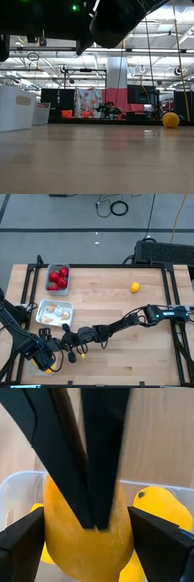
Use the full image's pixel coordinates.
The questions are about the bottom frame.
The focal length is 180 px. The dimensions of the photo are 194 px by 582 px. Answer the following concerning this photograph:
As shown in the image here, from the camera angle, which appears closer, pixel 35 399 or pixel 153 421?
pixel 35 399

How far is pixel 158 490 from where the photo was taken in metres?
0.178

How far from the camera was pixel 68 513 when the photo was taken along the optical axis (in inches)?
3.21

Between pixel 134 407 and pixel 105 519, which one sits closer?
pixel 105 519

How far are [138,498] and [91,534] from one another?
11.0 cm

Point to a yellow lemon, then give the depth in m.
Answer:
(83, 549), 0.081 m

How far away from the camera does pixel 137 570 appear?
7.17 inches

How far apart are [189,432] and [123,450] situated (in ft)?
0.249

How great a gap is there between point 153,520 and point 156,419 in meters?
0.153

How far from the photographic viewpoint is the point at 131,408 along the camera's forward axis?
7.98 inches

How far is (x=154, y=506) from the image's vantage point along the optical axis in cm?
17.0

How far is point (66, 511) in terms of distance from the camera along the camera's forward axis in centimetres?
8.2

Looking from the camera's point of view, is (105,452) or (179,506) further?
(179,506)

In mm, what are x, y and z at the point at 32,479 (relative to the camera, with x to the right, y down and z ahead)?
(-79, -7, 205)

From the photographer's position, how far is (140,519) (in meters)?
0.092

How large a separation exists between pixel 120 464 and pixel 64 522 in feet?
0.475

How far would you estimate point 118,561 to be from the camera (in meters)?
0.084

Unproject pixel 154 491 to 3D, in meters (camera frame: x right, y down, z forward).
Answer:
(0.054, 0.006, 0.177)
